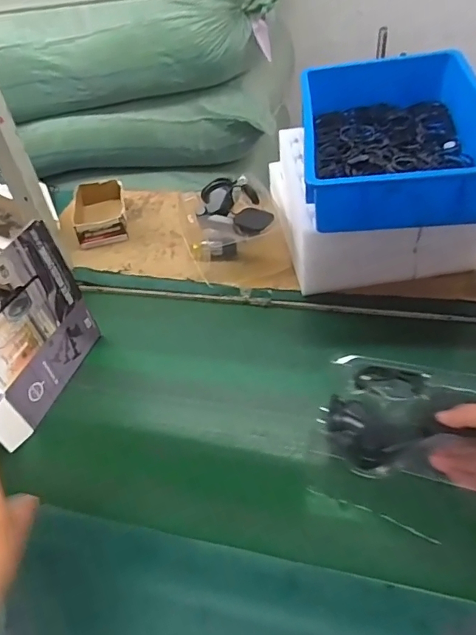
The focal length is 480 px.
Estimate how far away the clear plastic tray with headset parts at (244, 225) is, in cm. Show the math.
Edges: (183, 232), (284, 233)
True size ≈ 18.3 cm
Size in the image = √((284 - 183)² + (233 - 232)²) = 101 px
Depth = focal length × true size / size in the image = 480 × 18.3 / 101 = 87.0 cm
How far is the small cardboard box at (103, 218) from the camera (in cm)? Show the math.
Edges: (98, 181), (98, 246)
True size ≈ 13.8 cm
Size in the image = 246 - 181 = 65 px
Depth = focal length × true size / size in the image = 480 × 13.8 / 65 = 101.9 cm
